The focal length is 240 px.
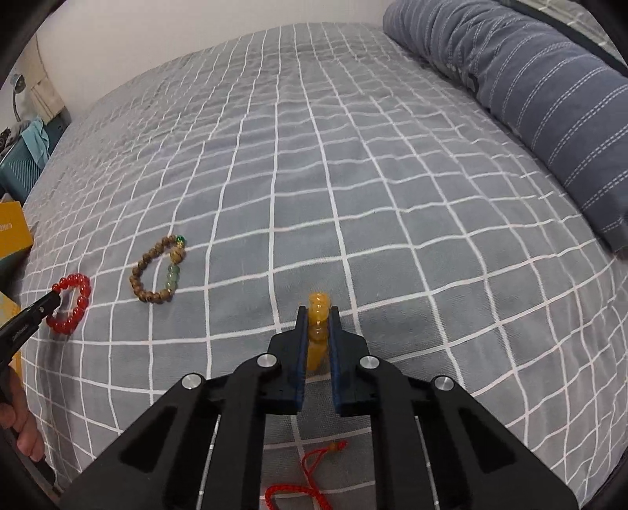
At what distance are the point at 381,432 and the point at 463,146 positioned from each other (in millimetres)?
300

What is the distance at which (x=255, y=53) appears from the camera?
1.591ft

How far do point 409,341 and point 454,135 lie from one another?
263 mm

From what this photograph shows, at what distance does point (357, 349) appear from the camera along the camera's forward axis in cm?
8.1

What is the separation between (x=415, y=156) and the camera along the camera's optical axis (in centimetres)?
22.0

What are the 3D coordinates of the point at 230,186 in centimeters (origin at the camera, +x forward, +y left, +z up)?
(21.2, 8.5, 6.5)

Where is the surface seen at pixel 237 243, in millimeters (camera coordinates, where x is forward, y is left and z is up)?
(173, 61, 9)

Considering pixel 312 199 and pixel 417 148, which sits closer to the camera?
pixel 312 199

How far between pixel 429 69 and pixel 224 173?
0.568m

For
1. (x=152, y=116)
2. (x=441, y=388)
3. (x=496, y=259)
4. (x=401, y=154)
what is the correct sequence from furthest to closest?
(x=152, y=116) → (x=401, y=154) → (x=496, y=259) → (x=441, y=388)

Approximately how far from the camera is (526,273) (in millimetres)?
134

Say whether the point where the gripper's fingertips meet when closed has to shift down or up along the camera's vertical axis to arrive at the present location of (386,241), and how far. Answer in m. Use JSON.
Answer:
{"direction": "up", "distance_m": 0.047}

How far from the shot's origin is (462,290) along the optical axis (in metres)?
0.139

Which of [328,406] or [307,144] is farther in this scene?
[307,144]

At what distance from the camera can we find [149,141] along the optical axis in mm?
313

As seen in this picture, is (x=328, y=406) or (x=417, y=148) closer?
(x=328, y=406)

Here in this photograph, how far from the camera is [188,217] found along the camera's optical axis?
0.635 ft

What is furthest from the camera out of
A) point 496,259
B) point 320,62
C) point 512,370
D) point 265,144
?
point 320,62

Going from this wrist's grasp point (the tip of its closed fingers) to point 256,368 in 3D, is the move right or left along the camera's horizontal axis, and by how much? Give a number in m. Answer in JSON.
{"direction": "left", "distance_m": 0.020}

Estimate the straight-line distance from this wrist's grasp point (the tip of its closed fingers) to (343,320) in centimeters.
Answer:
1.6

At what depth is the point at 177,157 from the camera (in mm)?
262

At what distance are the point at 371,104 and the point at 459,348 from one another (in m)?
0.329

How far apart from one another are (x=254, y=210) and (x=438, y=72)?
58.5cm

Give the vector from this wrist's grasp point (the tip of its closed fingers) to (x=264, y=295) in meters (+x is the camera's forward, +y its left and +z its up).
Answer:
(0.021, 0.037, 0.011)

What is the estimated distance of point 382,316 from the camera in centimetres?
13.8

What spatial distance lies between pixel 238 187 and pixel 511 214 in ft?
0.833

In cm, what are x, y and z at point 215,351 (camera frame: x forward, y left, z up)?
(13.2, 6.5, -6.0)
